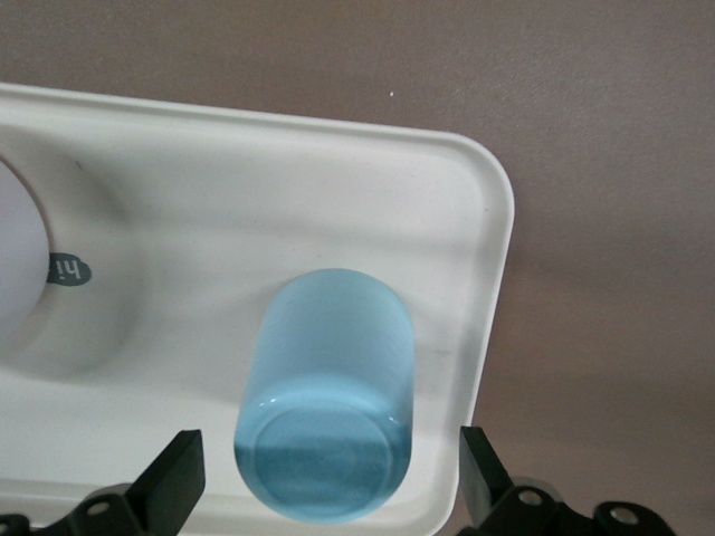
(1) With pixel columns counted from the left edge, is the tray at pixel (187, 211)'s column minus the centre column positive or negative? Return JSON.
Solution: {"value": "negative"}
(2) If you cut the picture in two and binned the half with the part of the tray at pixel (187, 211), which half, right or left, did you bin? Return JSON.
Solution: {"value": "left"}
